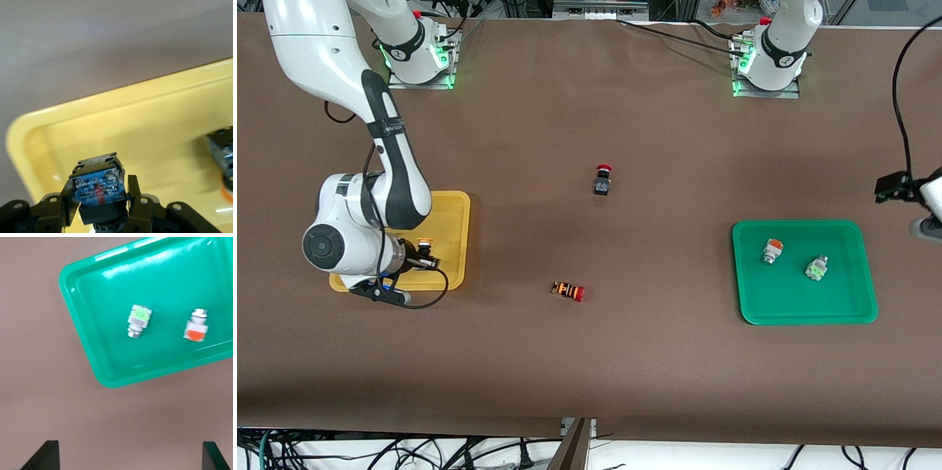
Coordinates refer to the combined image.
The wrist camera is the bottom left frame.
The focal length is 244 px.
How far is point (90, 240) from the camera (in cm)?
46.1
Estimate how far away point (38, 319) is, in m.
0.51
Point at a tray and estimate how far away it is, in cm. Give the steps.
Pixel: (101, 284)
Endpoints: (139, 239), (182, 370)
Apparent size = √((182 − 139)² + (370 − 239)²) = 138 px
Physical size ≈ 26.6 cm
Depth = focal length × physical size / apparent size = 244 × 26.6 / 138 = 47.0 cm
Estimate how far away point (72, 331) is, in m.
0.52
